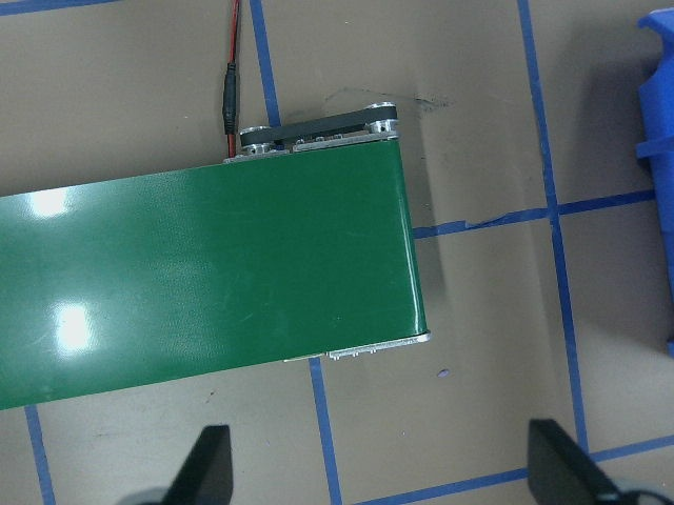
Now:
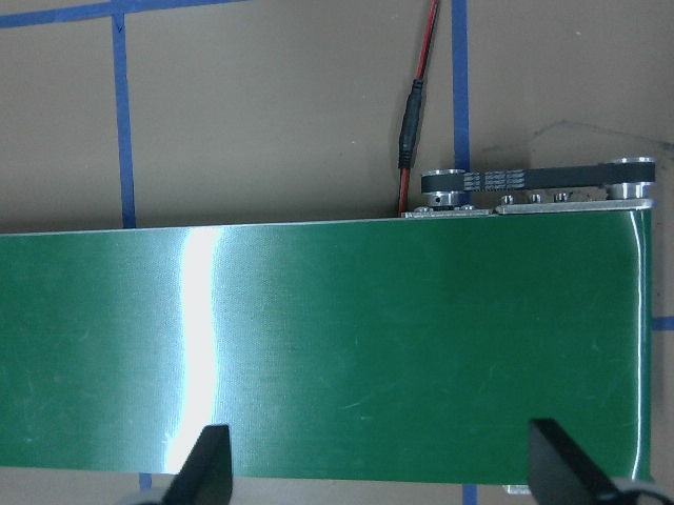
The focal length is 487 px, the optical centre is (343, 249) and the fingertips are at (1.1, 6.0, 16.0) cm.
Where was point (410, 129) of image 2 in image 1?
[230, 102]
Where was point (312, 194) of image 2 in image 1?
[156, 161]
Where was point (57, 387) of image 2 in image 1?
out of view
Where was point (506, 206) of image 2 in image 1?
[297, 146]
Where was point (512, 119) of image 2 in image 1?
[308, 89]
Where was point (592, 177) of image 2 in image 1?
[356, 120]
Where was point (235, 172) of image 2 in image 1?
[86, 149]
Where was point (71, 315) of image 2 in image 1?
out of view
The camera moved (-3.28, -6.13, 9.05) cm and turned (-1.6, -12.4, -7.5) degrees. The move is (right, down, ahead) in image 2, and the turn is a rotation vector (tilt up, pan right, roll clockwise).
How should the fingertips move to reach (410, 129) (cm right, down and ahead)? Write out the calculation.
Same point in image 1: (230, 102)
Lens distortion: small
Without the rotation = (230, 102) rotated by (1.6, 12.4, 7.5) degrees = (357, 84)
Shift in x = 357 - 410 = -53 px
Pixels from centre = 357 - 343 = 14 px
Depth = (focal length × move right - pixels from centre × move ahead) / shift = (487 × (-3.28) - 14 × 9.05) / (-53) = (-1597.36 - 126.7) / (-53) = -1724.06 / (-53) = 32.5 cm
Right of the camera = (x - centre x) × depth / focal length = (410 - 343) × 32.5 / 487 = 4.5 cm
Down from the camera = (y - centre y) × depth / focal length = (129 - 249) × 32.5 / 487 = -8.0 cm
From the fingertips = (right, down, depth) - fingertips = (4.5, -8.0, 32.5) - (1.1, 6.0, 16.0) = (3.4, -14.0, 16.5) cm
Between the fingers? no
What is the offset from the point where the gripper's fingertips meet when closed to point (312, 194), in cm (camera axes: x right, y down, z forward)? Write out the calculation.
Same point in image 1: (156, 161)
Lens distortion: small
Without the rotation = (156, 161) rotated by (1.6, 12.4, 7.5) degrees = (281, 136)
Shift in y = 136 - 194 = -58 px
Pixels from centre = 136 - 249 = -113 px
Depth = (focal length × move down - pixels from centre × move ahead) / shift = (487 × (-6.13) - (-113) × 9.05) / (-58) = (-2985.31 - (-1022.65)) / (-58) = -1962.66 / (-58) = 33.8 cm
Right of the camera = (x - centre x) × depth / focal length = (312 - 343) × 33.8 / 487 = -2.2 cm
Down from the camera = (y - centre y) × depth / focal length = (194 - 249) × 33.8 / 487 = -3.8 cm
From the fingertips = (right, down, depth) - fingertips = (-2.2, -3.8, 33.8) - (1.1, 6.0, 16.0) = (-3.3, -9.8, 17.8) cm
Between the fingers? no
